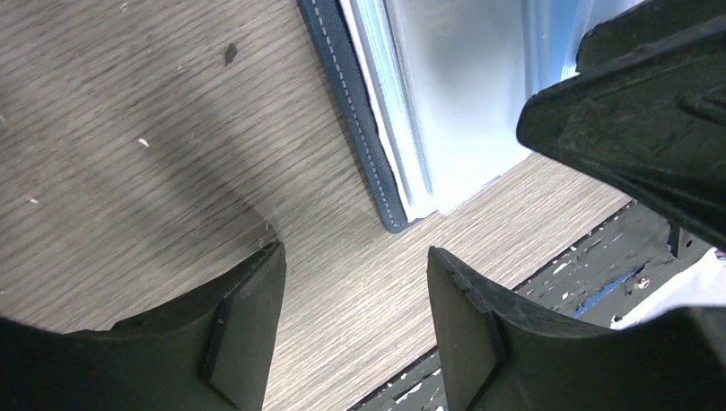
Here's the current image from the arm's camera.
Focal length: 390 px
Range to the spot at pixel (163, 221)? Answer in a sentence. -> The spot at pixel (163, 221) appears at a camera distance of 5 in.
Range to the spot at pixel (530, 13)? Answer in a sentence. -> The spot at pixel (530, 13) appears at a camera distance of 5 in.
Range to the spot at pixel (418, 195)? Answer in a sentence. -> The spot at pixel (418, 195) appears at a camera distance of 6 in.
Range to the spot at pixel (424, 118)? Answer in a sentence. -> The spot at pixel (424, 118) appears at a camera distance of 5 in.
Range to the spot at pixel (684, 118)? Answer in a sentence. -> The spot at pixel (684, 118) appears at a camera distance of 3 in.
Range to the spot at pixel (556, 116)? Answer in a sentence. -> The spot at pixel (556, 116) appears at a camera distance of 4 in.
